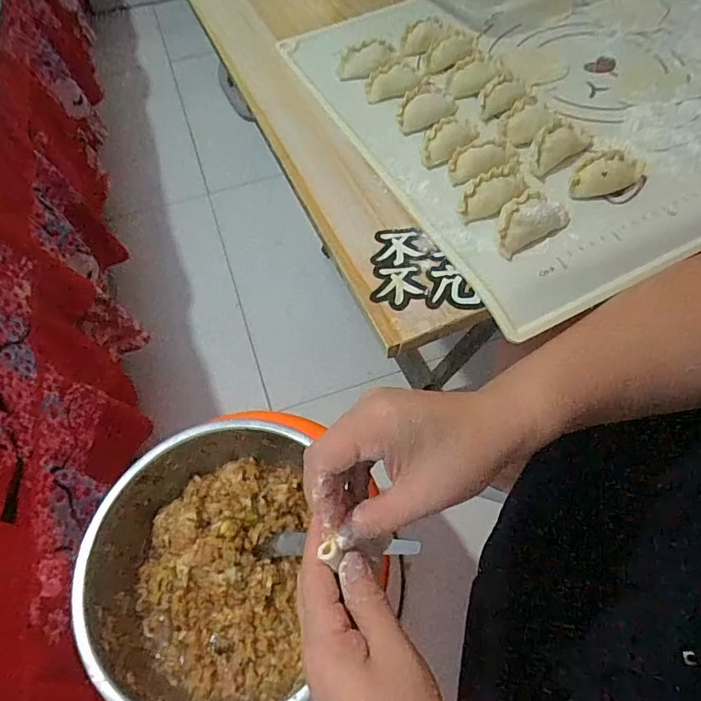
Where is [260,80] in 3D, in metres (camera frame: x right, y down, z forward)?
(-0.085, -0.256, 0.466)

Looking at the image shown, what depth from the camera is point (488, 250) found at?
0.339 m

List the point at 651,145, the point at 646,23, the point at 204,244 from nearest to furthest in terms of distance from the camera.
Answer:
the point at 651,145, the point at 646,23, the point at 204,244

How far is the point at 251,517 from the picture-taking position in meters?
0.446

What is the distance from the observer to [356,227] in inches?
14.23

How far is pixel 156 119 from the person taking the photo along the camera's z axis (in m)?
1.318

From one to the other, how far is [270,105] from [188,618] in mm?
456

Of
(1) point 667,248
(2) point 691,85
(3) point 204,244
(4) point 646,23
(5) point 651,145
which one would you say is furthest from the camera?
(3) point 204,244

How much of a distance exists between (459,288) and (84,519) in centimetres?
50.0

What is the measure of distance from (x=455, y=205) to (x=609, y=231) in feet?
0.355

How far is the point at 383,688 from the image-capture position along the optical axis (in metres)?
0.225

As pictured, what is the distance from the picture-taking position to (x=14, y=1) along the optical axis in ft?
2.971

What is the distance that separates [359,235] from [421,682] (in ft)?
0.899

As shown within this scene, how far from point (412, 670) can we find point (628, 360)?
0.669 ft

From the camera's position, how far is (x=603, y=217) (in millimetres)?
353

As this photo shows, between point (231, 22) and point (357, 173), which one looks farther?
point (231, 22)

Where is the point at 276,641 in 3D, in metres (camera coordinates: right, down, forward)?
(-0.062, 0.242, 0.408)

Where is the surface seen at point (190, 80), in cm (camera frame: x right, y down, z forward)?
(-44.2, -74.7, 135.7)

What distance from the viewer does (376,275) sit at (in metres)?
0.341

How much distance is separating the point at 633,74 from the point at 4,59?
902 millimetres

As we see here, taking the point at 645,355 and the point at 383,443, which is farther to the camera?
the point at 645,355

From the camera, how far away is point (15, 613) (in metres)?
0.423

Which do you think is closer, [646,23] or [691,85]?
[691,85]
